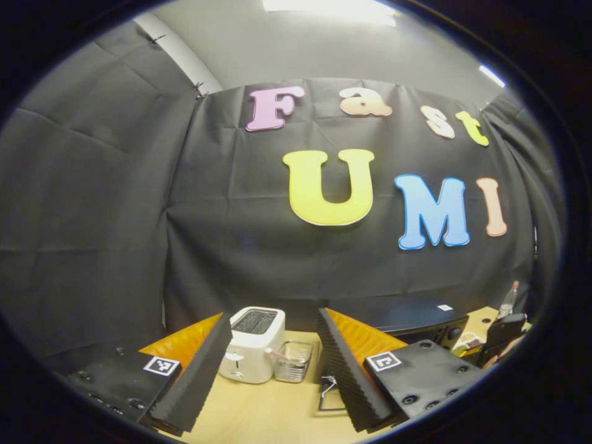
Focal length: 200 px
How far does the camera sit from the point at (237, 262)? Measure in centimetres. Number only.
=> 69.6
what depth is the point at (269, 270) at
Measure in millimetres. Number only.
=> 680
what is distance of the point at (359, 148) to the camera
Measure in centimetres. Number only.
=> 75.0
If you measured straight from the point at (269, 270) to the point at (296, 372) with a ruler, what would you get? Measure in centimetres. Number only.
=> 41.5
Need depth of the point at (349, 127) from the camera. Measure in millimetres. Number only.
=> 777
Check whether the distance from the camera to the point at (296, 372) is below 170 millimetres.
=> no
